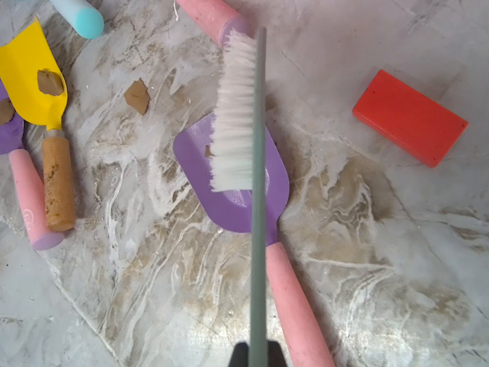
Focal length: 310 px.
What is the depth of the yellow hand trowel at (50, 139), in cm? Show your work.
Real size ≈ 17.7 cm
Endpoints: (16, 36), (74, 209)
Size in pixels = sqrt((74 - 16)^2 + (209 - 36)^2) = 182 px
Depth = focal length * real size / size in pixels = 310 * 17.7 / 182 = 30.1 cm
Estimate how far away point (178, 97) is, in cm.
26.6
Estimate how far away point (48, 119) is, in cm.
30.6
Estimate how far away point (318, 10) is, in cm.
22.9
